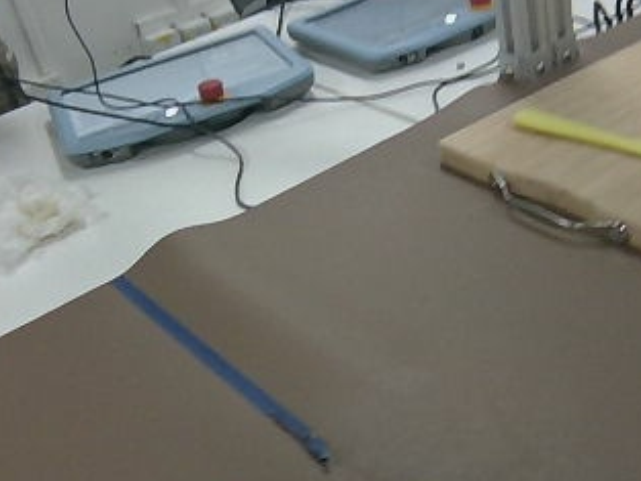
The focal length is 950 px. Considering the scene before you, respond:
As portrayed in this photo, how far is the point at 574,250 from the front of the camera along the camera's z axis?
56.7cm

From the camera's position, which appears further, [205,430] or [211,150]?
[211,150]

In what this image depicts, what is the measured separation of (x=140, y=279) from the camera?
0.64 m

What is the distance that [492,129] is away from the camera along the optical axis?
0.68m

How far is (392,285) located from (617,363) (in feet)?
0.49

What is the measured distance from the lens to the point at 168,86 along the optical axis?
3.787 ft

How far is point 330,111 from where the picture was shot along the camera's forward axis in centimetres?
107.0

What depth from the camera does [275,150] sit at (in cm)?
101.4

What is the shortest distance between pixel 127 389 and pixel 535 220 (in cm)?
27.0

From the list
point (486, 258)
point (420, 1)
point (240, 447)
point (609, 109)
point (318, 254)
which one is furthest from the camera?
point (420, 1)

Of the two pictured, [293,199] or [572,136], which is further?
[293,199]

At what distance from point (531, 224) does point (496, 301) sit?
81 millimetres

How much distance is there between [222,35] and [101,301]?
719 millimetres

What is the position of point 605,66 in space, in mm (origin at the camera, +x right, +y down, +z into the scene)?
(223, -136, 734)

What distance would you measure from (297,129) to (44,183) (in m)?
0.28

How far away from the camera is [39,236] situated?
0.93 metres

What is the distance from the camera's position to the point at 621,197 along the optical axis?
572mm

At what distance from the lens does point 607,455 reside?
428 mm

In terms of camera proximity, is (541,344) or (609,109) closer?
(541,344)

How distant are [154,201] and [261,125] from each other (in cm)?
17.0

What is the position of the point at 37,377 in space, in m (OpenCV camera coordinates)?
(-0.166, 0.081, 0.573)

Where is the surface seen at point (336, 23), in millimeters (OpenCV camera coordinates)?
(22, -280, 1232)

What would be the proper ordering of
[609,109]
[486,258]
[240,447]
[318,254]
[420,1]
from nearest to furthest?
1. [240,447]
2. [486,258]
3. [318,254]
4. [609,109]
5. [420,1]
